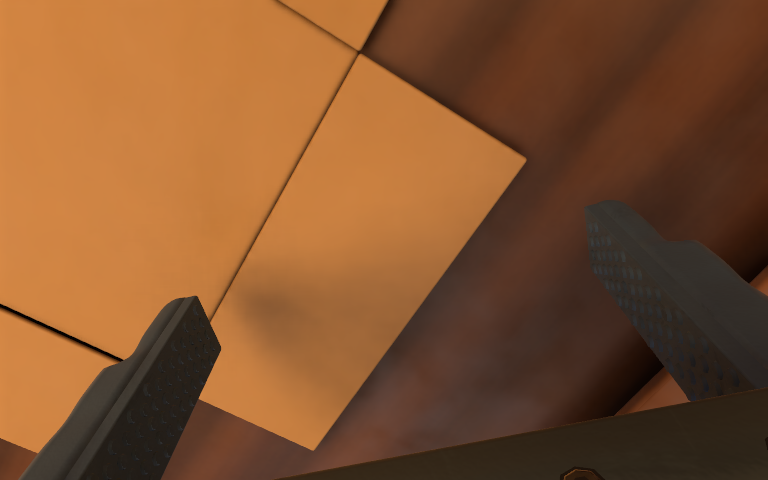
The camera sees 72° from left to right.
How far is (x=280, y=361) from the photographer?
19.4cm

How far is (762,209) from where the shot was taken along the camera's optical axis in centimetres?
17.3

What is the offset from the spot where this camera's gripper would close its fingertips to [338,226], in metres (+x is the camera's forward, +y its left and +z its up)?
(0.020, 0.017, 0.016)

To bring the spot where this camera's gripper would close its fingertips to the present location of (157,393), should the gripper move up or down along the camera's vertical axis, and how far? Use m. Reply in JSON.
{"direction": "down", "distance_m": 0.024}

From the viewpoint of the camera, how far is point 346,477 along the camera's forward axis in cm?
6.3

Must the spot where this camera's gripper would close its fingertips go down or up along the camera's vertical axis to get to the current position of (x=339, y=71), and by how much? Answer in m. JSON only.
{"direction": "up", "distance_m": 0.061}

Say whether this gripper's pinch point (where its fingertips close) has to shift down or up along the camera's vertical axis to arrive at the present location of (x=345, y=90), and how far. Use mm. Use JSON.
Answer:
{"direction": "up", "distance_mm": 56}

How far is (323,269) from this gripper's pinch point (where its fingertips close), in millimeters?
35

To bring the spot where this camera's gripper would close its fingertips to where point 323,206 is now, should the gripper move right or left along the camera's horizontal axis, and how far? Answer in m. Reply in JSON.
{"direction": "left", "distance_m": 0.021}

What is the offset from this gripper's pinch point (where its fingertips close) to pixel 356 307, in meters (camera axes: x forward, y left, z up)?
(0.032, 0.012, -0.012)

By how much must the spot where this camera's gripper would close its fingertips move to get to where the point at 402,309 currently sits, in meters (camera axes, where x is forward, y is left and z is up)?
(0.032, -0.004, -0.012)

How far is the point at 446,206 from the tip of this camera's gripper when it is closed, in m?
0.033

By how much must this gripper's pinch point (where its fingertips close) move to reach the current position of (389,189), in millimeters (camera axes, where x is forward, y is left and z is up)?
(15, 0, 28)

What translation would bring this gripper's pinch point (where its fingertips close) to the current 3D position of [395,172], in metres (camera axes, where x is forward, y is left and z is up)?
(0.012, -0.002, 0.033)

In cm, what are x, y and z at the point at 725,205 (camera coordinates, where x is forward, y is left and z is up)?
(17.3, -11.2, 1.1)

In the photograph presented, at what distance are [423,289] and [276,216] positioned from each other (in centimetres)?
5.5

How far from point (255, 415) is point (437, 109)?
13.3cm

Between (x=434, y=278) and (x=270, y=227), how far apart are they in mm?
57

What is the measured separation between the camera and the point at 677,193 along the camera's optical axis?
0.563ft

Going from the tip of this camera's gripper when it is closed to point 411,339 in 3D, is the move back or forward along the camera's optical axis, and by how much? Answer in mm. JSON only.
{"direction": "forward", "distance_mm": 43}
